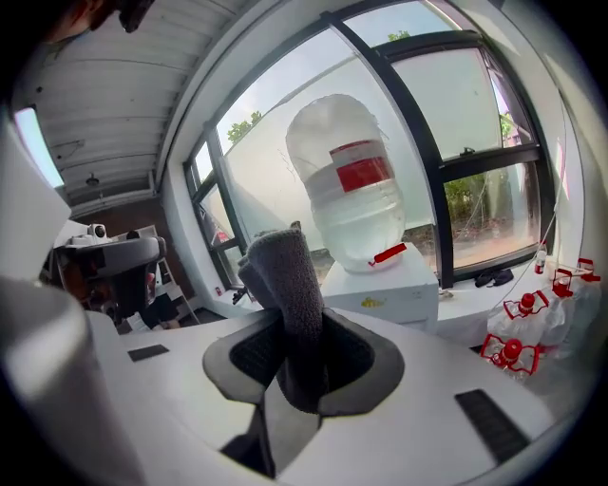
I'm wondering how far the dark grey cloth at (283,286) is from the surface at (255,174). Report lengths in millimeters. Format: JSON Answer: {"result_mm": 1381}
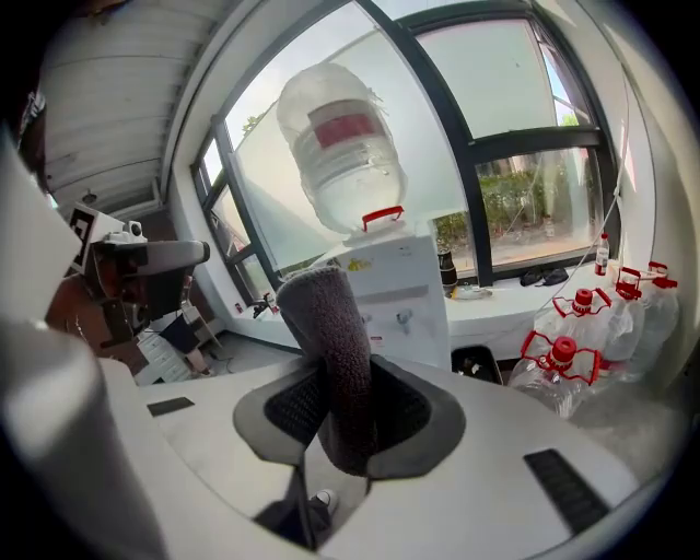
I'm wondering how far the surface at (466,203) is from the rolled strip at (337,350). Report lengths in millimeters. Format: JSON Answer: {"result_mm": 876}
